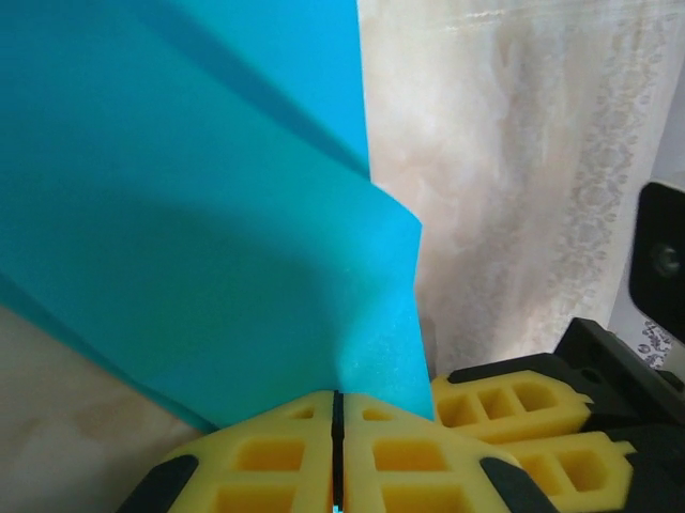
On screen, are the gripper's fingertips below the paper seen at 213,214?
Yes.

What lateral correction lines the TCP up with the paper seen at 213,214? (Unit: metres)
0.019 metres left.

